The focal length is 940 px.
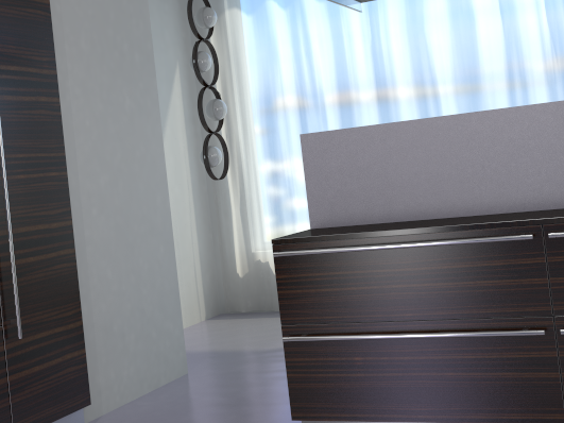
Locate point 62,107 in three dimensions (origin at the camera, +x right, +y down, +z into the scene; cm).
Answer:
(-112, -53, 472)

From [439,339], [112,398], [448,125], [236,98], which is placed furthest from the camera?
[236,98]

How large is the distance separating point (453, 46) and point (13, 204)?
12.9 ft

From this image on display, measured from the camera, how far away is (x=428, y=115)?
7180mm

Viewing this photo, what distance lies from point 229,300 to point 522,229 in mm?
4608

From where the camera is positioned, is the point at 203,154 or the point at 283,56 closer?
the point at 203,154

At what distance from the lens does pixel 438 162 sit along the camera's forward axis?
420 centimetres

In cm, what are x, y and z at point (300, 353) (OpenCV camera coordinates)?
(7, 59, 401)

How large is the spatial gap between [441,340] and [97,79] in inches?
94.0

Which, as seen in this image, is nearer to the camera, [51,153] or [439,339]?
[439,339]

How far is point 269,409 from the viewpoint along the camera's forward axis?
4.64m

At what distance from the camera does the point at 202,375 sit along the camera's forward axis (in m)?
5.59

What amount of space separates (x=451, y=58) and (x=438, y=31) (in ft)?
0.80

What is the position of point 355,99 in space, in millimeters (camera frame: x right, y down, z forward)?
(574, -882, 7410)

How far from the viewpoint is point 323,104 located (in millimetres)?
7519

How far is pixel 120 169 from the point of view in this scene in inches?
204

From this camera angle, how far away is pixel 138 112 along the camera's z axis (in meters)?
5.41

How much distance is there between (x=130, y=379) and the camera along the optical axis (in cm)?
511

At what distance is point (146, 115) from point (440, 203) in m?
2.04

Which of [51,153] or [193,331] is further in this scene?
[193,331]

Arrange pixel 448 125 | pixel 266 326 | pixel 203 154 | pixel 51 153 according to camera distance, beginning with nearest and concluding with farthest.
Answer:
pixel 448 125 → pixel 51 153 → pixel 203 154 → pixel 266 326

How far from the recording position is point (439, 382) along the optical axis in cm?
379

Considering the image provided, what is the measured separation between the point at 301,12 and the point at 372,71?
0.79 meters
